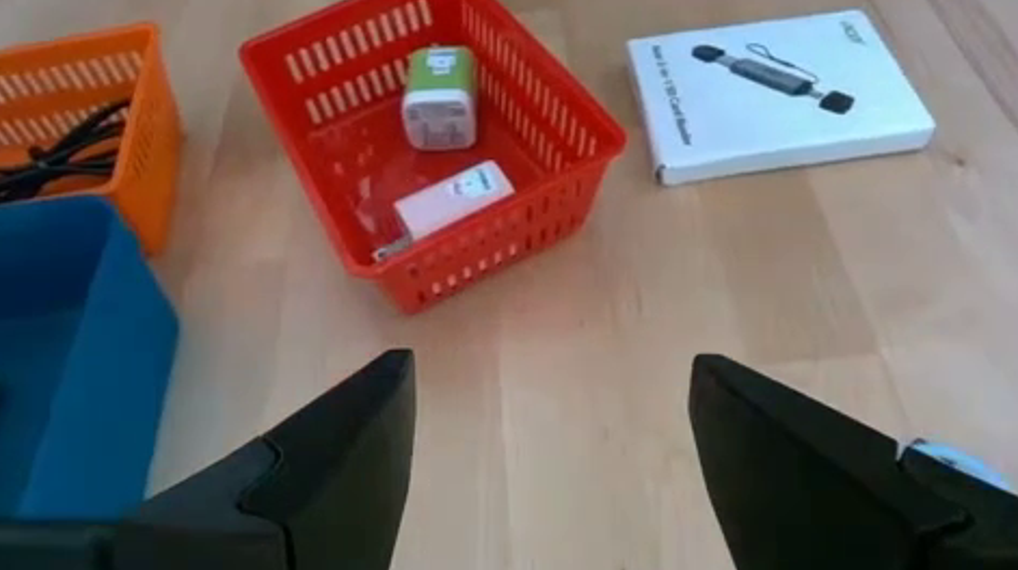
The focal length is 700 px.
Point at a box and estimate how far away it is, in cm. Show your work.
Position in the image: (779, 93)
Edge pixels: (644, 113), (903, 76)
Size in pixels = sqrt((903 - 644)^2 + (113 - 76)^2) = 262 px
Physical size ≈ 11.7 cm
Depth = focal length * physical size / size in pixels = 700 * 11.7 / 262 = 31.3 cm
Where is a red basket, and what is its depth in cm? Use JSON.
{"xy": [327, 63], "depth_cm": 34.2}
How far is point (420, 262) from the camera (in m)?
0.254
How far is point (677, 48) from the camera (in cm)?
34.3
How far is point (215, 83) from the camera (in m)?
0.401
